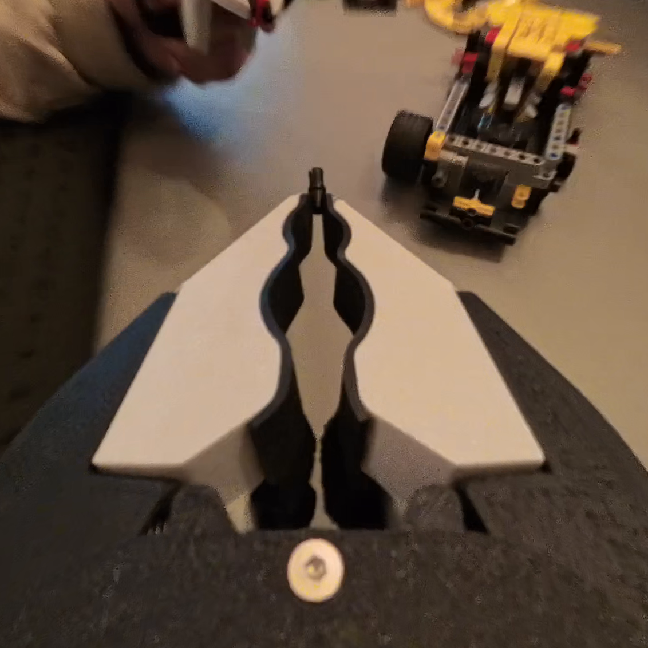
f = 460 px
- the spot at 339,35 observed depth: 0.403 metres
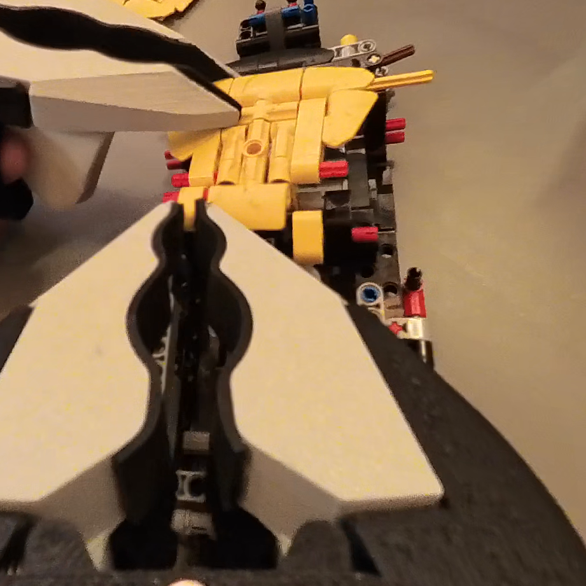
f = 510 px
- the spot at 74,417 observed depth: 0.071 metres
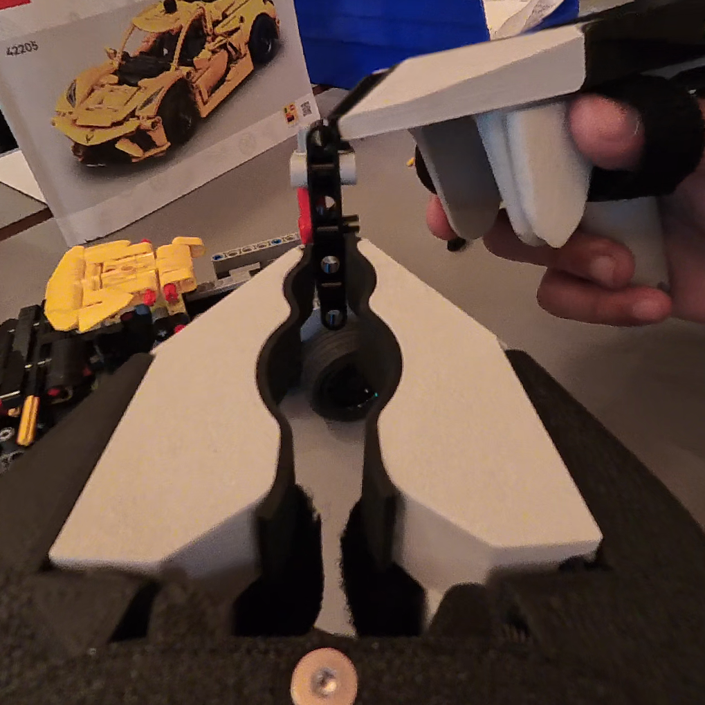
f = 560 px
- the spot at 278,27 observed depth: 0.460 metres
